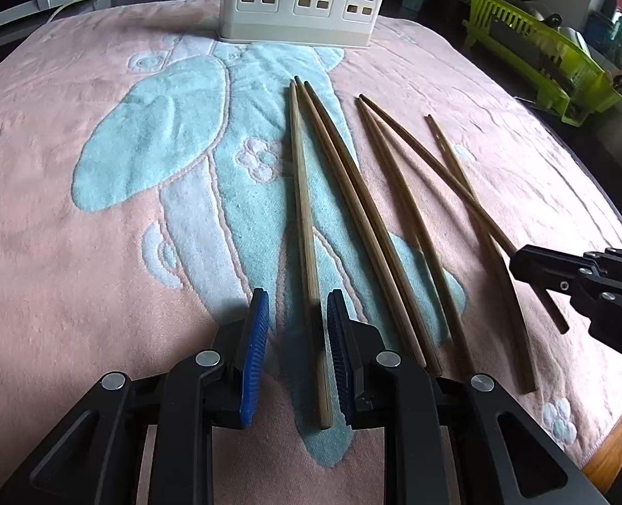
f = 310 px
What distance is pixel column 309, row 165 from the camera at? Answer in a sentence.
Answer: Pixel column 309, row 165 sits 19 cm from the camera.
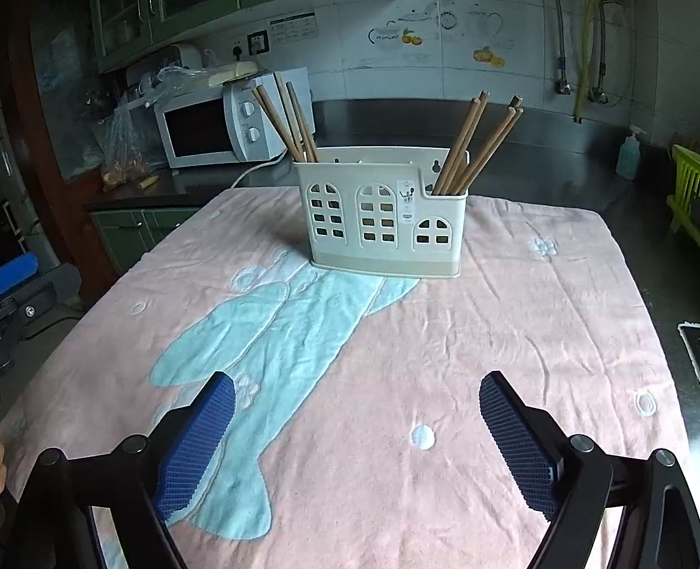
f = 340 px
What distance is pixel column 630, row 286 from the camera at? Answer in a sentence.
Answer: Pixel column 630, row 286 sits 35 cm from the camera.
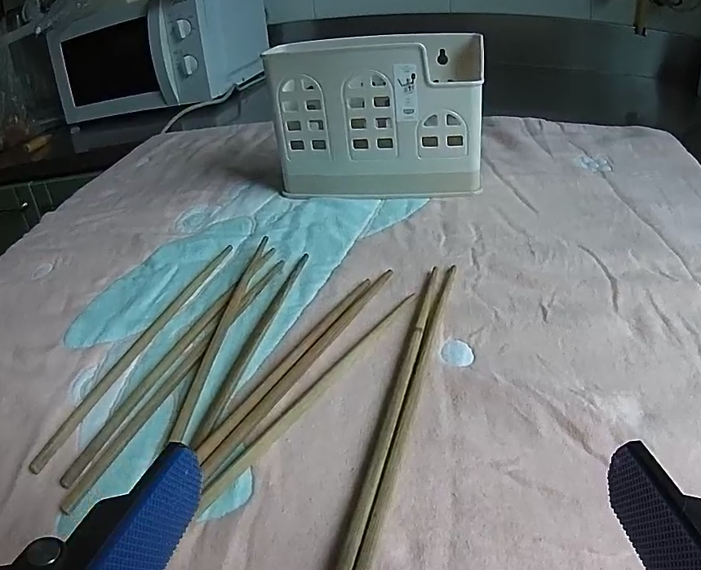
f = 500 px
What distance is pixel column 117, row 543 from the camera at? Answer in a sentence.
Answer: Pixel column 117, row 543 sits 7 cm from the camera.
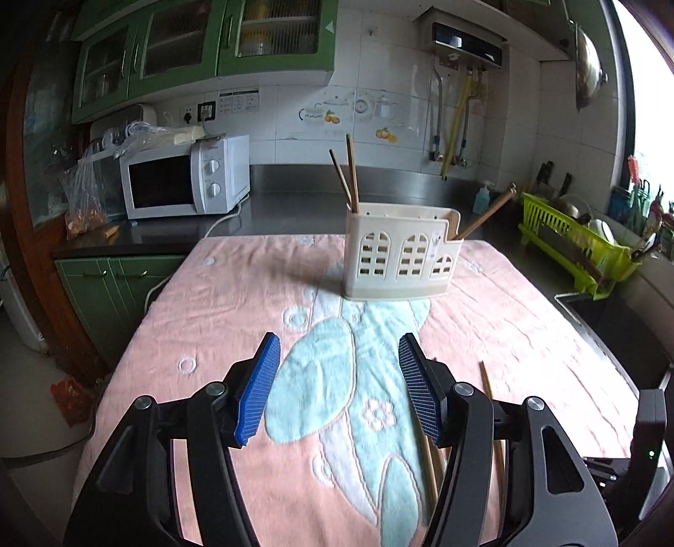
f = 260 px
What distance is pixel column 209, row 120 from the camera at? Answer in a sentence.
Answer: Pixel column 209, row 120 sits 88 cm from the camera.
